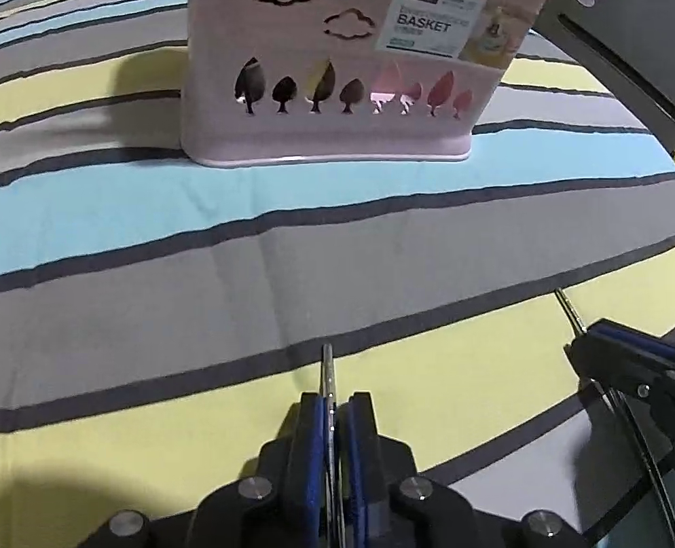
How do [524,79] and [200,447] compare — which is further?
[524,79]

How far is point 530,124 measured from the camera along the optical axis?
0.788 ft

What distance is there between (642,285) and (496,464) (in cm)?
14.6

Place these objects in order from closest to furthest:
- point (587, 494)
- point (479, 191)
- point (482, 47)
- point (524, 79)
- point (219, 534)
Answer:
point (219, 534)
point (587, 494)
point (482, 47)
point (479, 191)
point (524, 79)

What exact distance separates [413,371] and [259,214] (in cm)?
8.0

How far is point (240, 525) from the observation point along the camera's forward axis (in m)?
0.066

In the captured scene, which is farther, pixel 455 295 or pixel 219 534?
pixel 455 295

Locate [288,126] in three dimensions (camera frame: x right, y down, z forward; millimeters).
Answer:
(-20, -61, 165)

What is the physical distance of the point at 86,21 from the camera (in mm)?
221

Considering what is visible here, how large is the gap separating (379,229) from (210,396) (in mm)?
90

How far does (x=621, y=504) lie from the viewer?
0.120m

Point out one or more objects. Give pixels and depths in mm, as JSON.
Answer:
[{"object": "thin metal chopstick", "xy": [329, 367], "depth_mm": 128}, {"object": "pink utensil basket", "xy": [338, 102], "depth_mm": 162}]

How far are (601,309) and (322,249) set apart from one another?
136 millimetres

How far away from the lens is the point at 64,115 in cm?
16.5

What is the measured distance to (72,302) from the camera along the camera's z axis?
0.120 metres

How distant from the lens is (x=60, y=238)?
131mm

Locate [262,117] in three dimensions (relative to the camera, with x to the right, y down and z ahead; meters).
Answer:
(-0.030, -0.063, 0.159)

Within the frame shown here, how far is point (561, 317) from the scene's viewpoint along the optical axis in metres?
0.162
